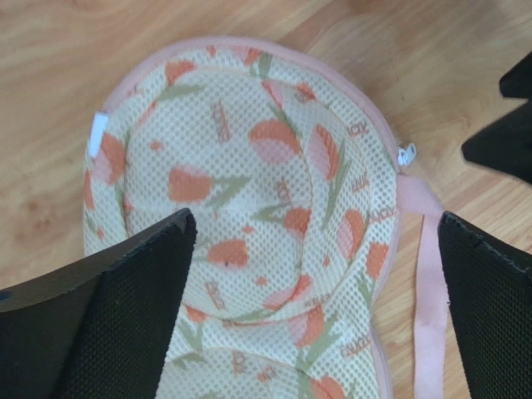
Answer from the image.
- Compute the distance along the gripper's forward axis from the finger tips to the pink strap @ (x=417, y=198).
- Something like 7.0 centimetres.
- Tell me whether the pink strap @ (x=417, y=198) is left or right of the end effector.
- I'm going with right.
